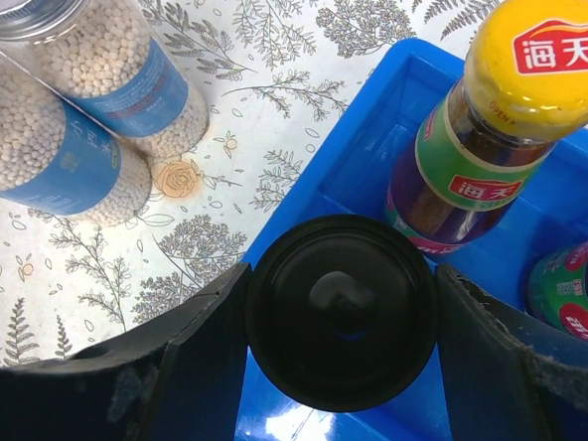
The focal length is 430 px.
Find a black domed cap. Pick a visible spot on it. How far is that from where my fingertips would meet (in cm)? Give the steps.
Where the fingertips would meet: at (343, 272), depth: about 14.9 cm
Black domed cap: at (343, 303), depth: about 12.3 cm
Forward = object depth - fingertip depth = 12.3 - 14.9 = -2.6 cm
Right of the fingertips: about 0.0 cm
Down from the fingertips: about 0.6 cm
Straight-line distance = sqrt(forward^2 + right^2 + down^2) = sqrt((-2.6)^2 + 0.0^2 + 0.6^2) = 2.7 cm
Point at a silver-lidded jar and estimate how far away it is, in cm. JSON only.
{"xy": [12, 144], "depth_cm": 18.1}
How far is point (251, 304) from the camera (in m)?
0.129
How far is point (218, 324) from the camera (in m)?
0.103
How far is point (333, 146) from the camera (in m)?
0.206
